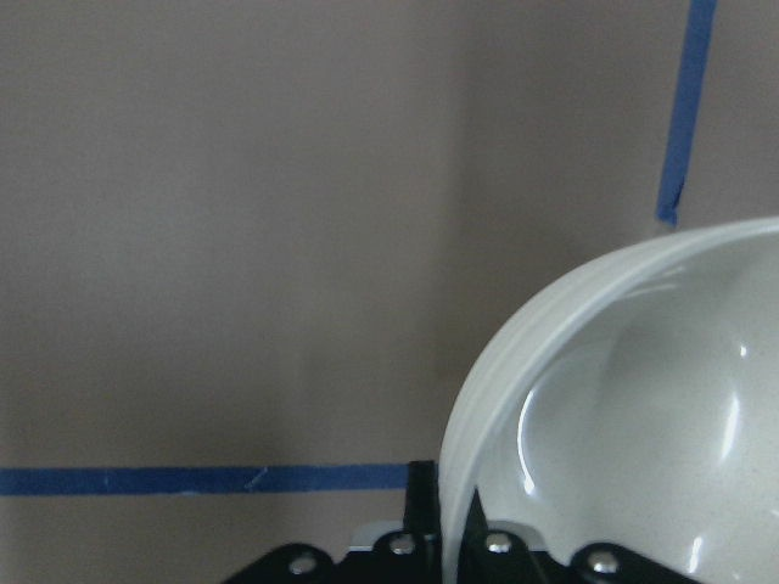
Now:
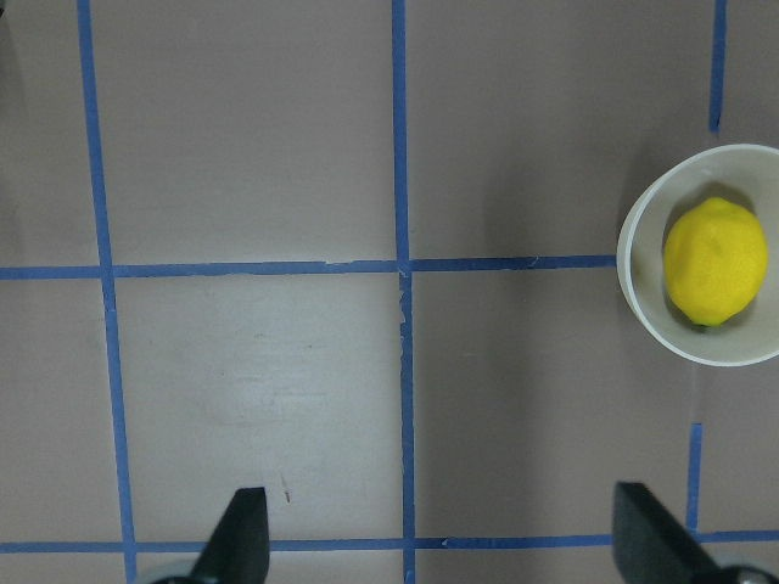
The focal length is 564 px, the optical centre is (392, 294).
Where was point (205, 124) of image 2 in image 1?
out of view
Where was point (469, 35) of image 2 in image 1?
out of view
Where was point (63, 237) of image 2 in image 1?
out of view
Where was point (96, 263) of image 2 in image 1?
out of view
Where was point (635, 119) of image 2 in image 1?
[507, 175]
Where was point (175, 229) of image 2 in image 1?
out of view
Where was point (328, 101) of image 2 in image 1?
out of view
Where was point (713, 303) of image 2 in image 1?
out of view
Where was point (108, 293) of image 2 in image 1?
out of view
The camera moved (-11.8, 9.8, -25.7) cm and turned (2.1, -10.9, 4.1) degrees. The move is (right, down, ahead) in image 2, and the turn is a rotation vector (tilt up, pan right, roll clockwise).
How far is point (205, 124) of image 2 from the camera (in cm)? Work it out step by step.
Same point in image 1: out of view, so can't triangulate
Depth ≈ 44.1 cm
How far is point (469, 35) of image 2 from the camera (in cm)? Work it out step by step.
Same point in image 1: out of view, so can't triangulate
Depth ≈ 43.1 cm
